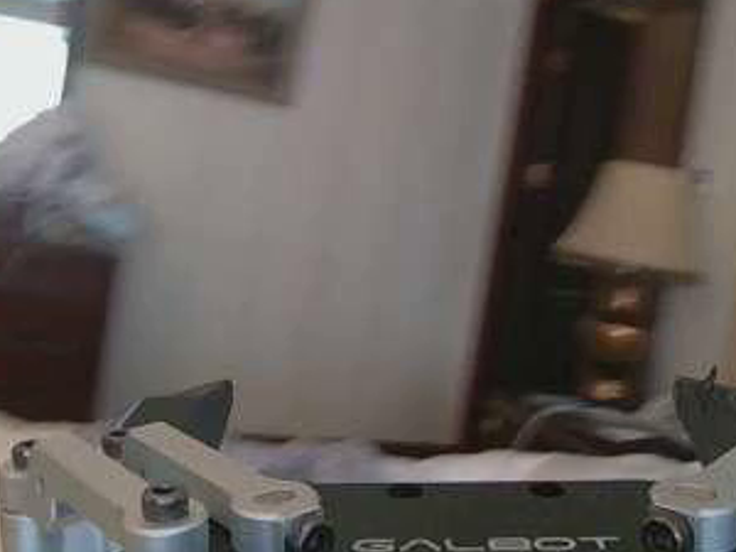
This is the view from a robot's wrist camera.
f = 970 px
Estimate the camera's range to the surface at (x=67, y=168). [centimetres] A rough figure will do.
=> The surface at (x=67, y=168) sits about 303 centimetres away.
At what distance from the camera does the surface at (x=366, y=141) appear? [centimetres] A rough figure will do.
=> Estimated at 389 centimetres.
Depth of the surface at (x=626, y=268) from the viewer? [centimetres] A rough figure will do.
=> It's about 279 centimetres away.
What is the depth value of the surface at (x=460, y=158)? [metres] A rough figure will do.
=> Its depth is about 4.05 metres.
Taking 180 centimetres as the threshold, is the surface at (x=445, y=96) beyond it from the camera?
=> yep
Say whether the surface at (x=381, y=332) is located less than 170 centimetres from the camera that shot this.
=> nope
